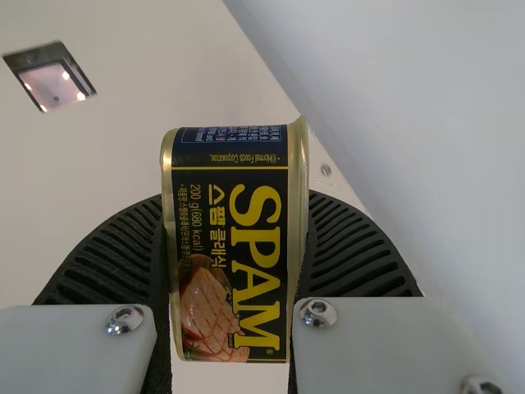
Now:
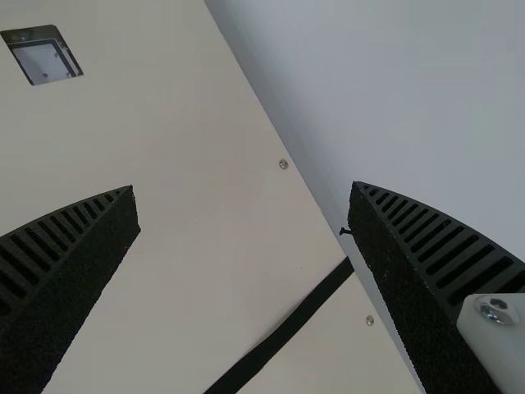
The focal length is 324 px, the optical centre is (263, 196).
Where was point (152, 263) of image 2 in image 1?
hidden
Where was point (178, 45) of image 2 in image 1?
[196, 49]
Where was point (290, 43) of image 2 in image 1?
[321, 32]
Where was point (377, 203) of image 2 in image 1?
on the gripper
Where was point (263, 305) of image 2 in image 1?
hidden
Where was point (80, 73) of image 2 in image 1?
[93, 92]
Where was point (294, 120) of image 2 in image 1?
[330, 118]
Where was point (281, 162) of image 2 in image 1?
[322, 167]
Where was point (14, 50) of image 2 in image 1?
[20, 75]
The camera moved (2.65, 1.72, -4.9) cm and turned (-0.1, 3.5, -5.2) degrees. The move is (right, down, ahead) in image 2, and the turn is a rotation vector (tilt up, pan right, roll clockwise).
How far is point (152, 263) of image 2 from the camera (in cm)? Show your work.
Match in image 1: hidden, so can't triangulate
Depth ≈ 33.6 cm
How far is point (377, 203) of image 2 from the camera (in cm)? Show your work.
Match in image 1: it moves with the camera, so can't triangulate
Depth ≈ 10.3 cm
